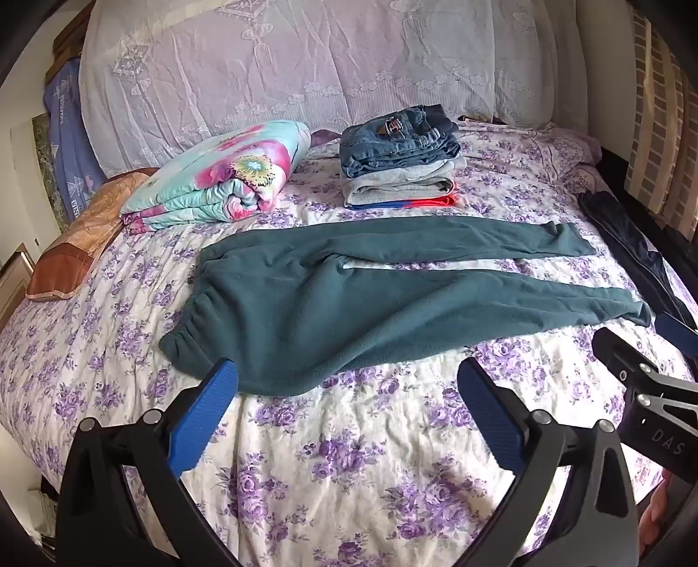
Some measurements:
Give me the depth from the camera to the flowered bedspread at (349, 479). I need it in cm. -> Roughly 17.3 cm
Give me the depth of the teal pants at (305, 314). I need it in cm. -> Roughly 30.2 cm
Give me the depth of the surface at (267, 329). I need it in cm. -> Roughly 28.8 cm
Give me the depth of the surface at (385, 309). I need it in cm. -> Roughly 30.6 cm
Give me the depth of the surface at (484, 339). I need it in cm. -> Roughly 25.7 cm
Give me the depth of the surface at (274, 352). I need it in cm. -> Roughly 27.0 cm
